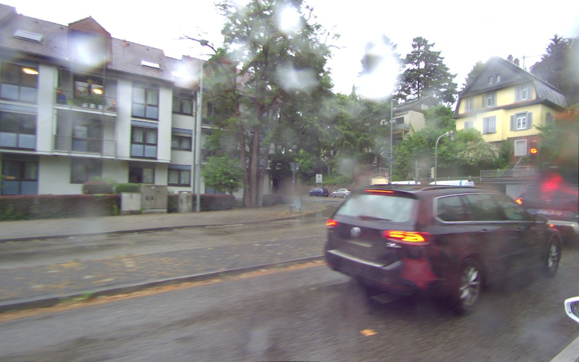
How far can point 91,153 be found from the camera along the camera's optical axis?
62.2 feet

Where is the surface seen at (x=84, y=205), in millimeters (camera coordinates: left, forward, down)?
(8990, 12863, 945)

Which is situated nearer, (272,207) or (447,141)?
(272,207)

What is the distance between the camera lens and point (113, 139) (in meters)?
20.6

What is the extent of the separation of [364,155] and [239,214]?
36.8 metres

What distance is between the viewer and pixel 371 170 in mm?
50633

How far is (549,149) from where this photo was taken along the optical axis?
2709 cm

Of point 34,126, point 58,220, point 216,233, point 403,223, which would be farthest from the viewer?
point 34,126

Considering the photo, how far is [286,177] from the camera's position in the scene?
2656 centimetres

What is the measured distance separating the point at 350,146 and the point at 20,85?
39.9 meters

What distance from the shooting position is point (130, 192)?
13.6 metres

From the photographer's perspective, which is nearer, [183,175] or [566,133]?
[183,175]

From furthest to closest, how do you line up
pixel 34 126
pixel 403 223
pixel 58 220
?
1. pixel 34 126
2. pixel 58 220
3. pixel 403 223

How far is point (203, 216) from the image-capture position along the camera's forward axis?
12395 millimetres

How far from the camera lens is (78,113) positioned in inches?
776

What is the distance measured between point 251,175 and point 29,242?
11.2m

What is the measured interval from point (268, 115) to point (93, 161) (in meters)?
12.7

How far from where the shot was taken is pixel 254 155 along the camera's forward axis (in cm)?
1918

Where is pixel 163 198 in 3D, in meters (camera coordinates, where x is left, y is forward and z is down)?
(6.24, 14.41, 0.71)

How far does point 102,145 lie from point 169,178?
16.0ft

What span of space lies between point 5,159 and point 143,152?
7.57 m

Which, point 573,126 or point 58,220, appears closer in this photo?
point 58,220

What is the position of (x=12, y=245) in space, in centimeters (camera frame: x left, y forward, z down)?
(1067, 1135, 229)
